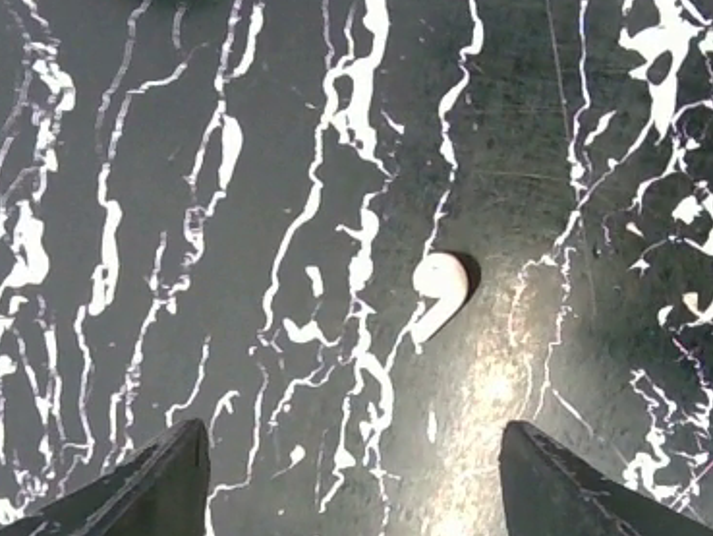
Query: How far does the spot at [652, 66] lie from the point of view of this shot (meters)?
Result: 0.224
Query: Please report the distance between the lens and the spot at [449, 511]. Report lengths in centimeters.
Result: 25.8
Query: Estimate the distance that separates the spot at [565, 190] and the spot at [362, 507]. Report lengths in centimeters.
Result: 13.5
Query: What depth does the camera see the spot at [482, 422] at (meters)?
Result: 0.252
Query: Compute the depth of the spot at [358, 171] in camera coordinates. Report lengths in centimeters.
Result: 27.4
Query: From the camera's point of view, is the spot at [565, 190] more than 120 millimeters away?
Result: yes
